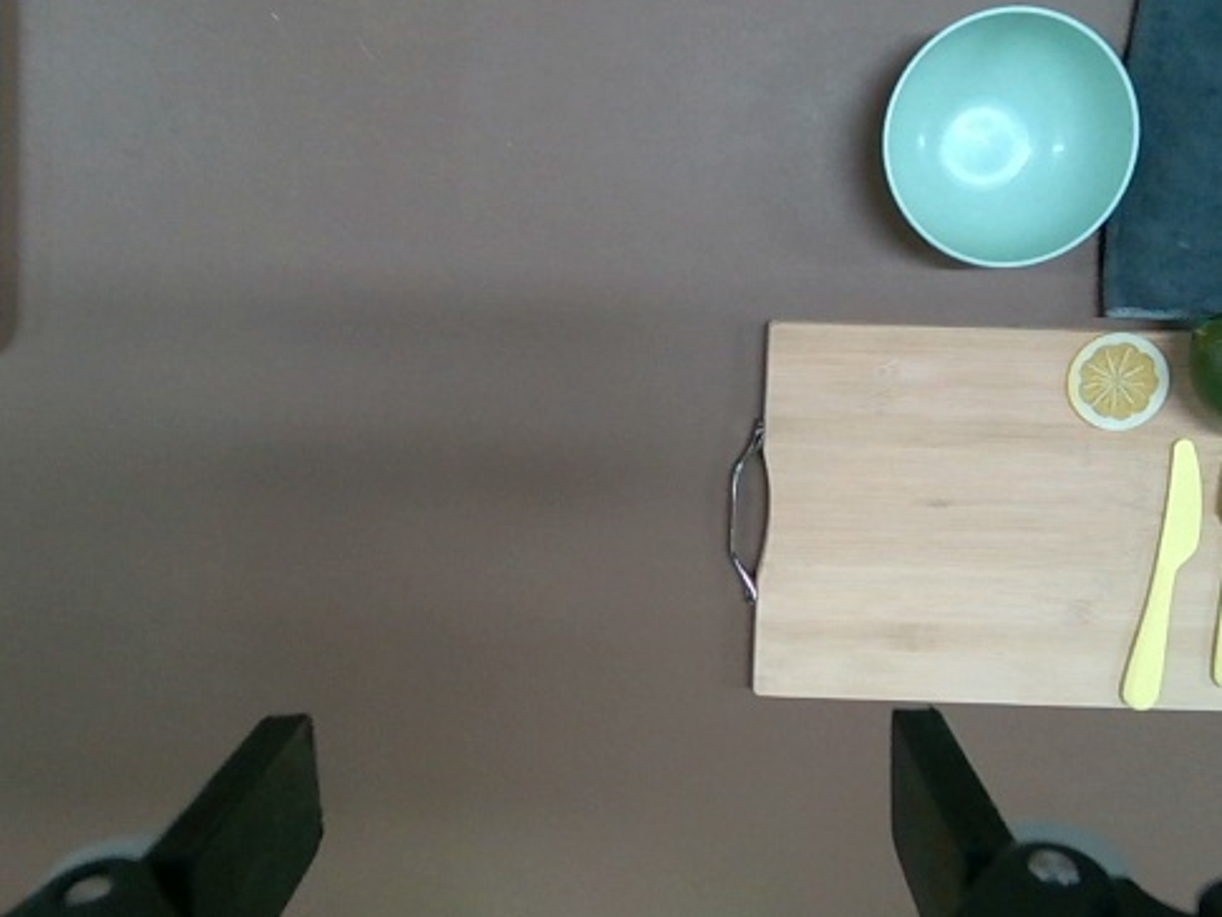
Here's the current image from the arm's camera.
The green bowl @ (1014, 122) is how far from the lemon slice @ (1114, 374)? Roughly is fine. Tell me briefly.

Just about 6 in.

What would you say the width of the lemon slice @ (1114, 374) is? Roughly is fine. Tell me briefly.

Probably around 2 in.

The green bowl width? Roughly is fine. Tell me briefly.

Somewhere near 5 in.

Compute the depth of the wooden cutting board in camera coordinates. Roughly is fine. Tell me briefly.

Approximately 23 in.

